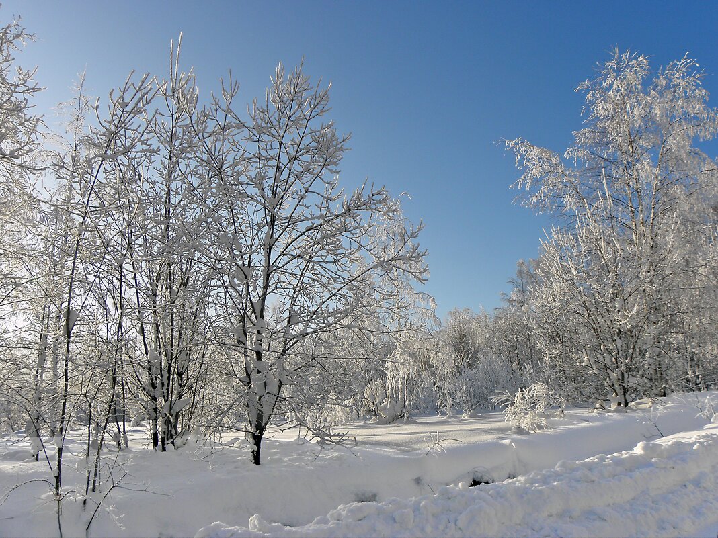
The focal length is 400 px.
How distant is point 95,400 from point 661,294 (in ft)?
35.5

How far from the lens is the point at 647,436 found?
594cm

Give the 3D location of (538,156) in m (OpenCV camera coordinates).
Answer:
(5.59, -3.50, 12.47)

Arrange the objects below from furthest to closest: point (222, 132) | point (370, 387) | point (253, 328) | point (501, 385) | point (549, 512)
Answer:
1. point (501, 385)
2. point (370, 387)
3. point (222, 132)
4. point (253, 328)
5. point (549, 512)

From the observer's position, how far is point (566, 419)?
6586 mm

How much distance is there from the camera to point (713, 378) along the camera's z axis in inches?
441

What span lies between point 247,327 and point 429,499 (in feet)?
7.97

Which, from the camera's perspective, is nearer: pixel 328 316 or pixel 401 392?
pixel 328 316

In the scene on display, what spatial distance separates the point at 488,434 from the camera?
5.49 meters

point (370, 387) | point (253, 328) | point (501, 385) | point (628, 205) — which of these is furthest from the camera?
point (501, 385)

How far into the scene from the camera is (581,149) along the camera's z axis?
1226cm

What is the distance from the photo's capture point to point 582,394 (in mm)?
9727

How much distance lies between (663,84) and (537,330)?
826 cm

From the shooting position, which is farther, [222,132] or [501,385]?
[501,385]

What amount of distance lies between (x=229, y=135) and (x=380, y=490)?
422 cm

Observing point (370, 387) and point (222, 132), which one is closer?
point (222, 132)

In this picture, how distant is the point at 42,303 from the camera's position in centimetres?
507

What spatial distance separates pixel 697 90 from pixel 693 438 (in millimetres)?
10854

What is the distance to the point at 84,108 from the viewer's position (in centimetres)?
799

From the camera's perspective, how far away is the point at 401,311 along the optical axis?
20.6 feet

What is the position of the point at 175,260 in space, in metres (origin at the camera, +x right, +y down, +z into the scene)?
(-2.13, -0.09, 4.64)

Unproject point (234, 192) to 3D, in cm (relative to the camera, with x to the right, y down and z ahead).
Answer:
(-134, -83, 432)

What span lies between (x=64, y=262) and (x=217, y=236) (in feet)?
5.90
